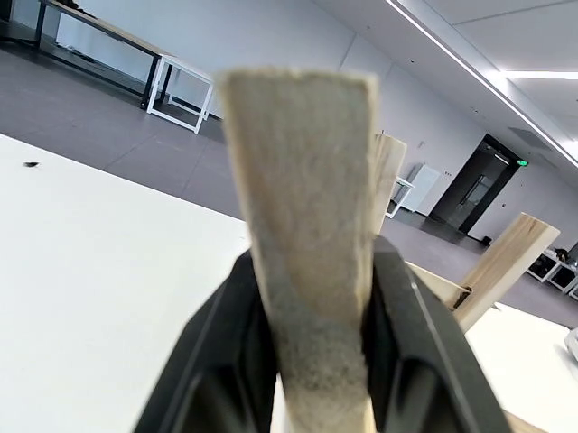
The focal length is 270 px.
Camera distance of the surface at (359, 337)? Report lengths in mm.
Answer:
62 mm
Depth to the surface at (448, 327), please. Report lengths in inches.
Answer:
2.1 in
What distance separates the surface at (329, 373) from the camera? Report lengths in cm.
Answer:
6.7 cm
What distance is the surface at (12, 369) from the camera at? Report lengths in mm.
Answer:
187 mm
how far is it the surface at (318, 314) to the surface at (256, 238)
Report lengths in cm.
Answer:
2.2 cm
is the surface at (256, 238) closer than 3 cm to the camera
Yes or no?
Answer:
No
